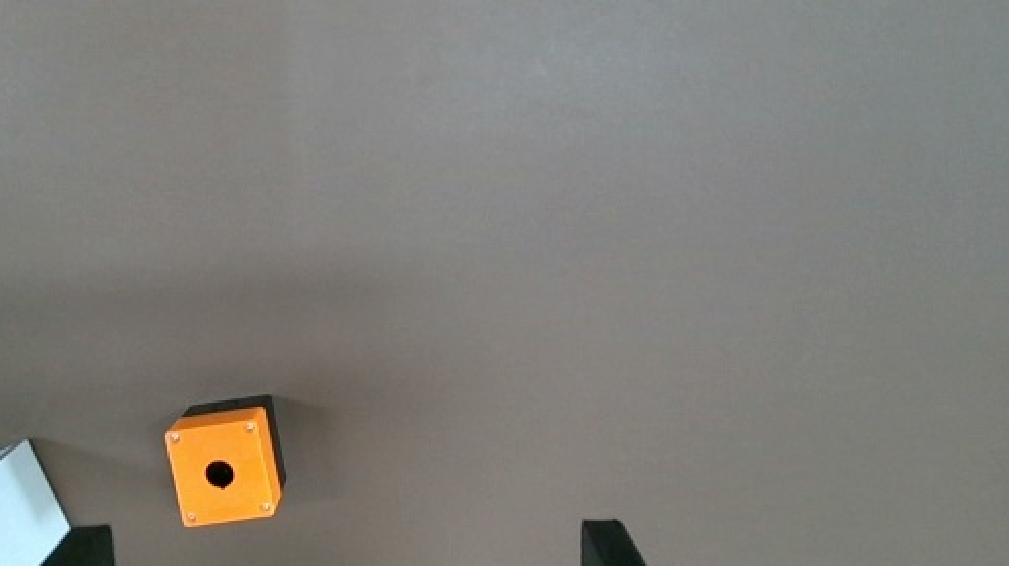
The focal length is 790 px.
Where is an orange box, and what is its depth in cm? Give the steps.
Pixel: (225, 458)
Endpoints: (173, 471), (280, 453)
Span in the image = sqrt((280 - 173)^2 + (471 - 453)^2) = 109 px
Physical span: about 8.2 cm
Depth = focal length * physical span / span in the image = 790 * 8.2 / 109 = 59.4 cm
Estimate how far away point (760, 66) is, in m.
0.614
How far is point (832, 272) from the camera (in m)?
0.634
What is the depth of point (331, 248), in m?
0.643
